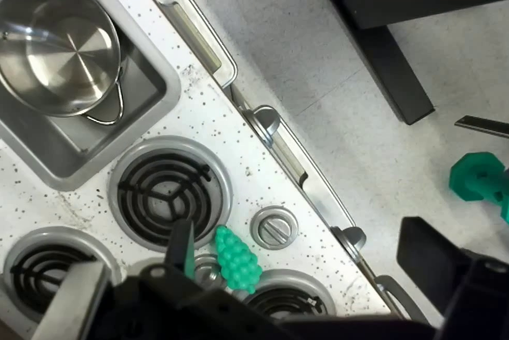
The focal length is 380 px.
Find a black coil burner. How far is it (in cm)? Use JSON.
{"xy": [38, 271], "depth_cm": 42.5}
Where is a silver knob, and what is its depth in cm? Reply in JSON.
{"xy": [274, 225], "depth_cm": 41.6}
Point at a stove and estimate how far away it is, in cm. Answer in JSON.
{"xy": [170, 185], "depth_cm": 40.3}
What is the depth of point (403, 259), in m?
0.159
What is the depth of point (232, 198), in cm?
40.8
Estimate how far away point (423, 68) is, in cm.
96.3
